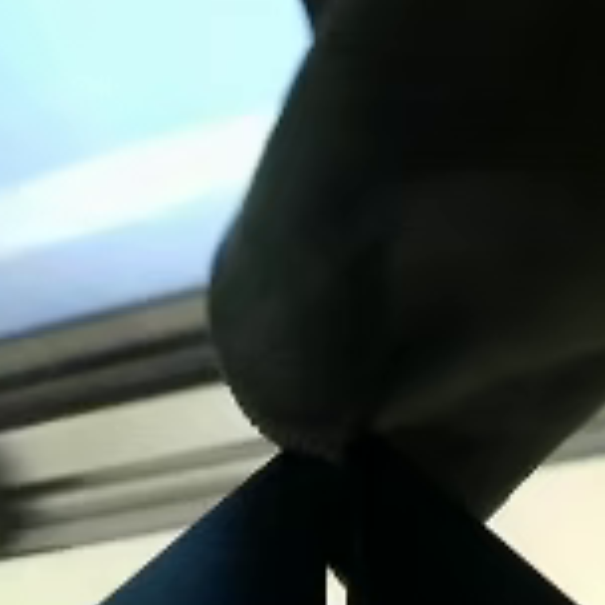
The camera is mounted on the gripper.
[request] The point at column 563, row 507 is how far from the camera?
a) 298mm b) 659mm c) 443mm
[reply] a
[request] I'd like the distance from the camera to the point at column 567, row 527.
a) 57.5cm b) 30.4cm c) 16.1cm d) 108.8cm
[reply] b
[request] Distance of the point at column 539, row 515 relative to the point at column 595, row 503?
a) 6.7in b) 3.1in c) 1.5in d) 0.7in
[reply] d
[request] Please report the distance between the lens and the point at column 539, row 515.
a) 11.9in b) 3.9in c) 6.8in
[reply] a
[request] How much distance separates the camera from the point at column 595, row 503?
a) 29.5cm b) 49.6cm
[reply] a
